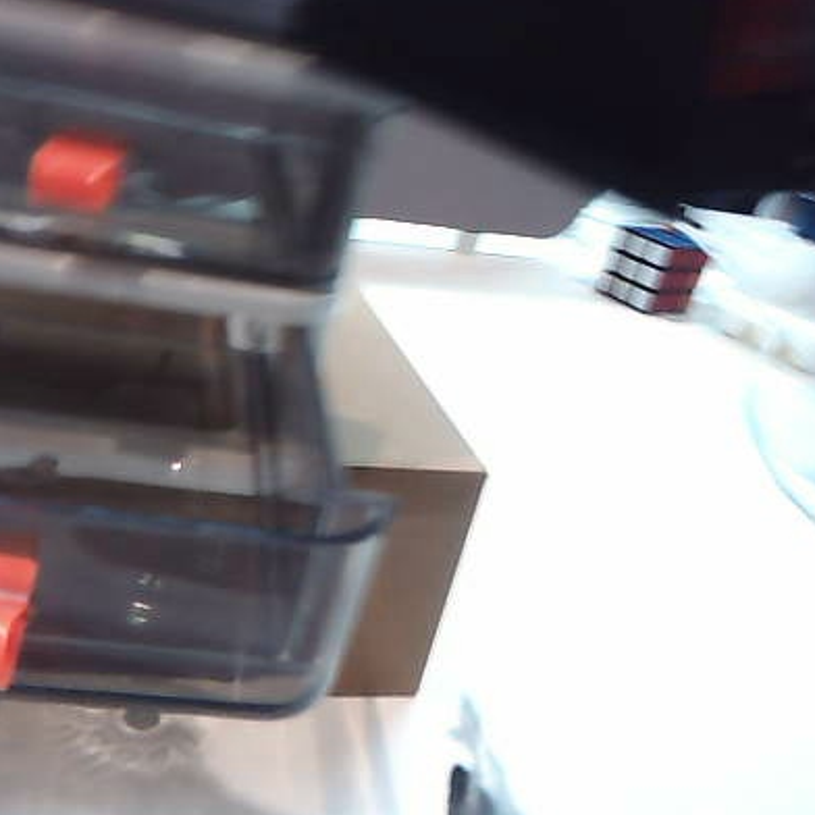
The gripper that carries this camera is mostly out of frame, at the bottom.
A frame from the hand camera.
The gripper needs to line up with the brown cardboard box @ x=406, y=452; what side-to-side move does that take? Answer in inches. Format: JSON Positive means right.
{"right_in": 1.9}
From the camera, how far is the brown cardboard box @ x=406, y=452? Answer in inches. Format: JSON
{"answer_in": 11.4}
